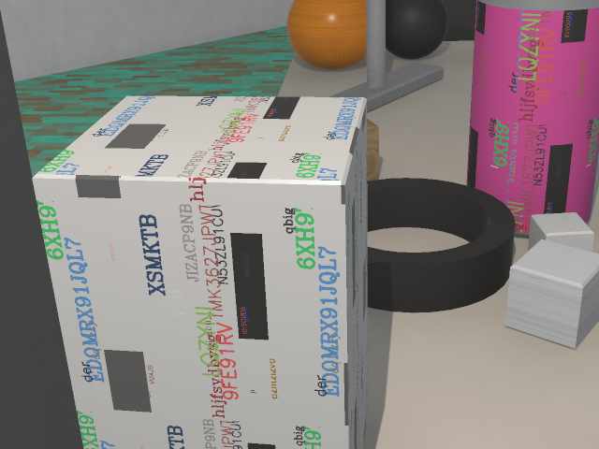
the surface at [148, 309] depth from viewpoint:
21 centimeters
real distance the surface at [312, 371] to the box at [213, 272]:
4 centimeters
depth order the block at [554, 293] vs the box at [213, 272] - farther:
the block
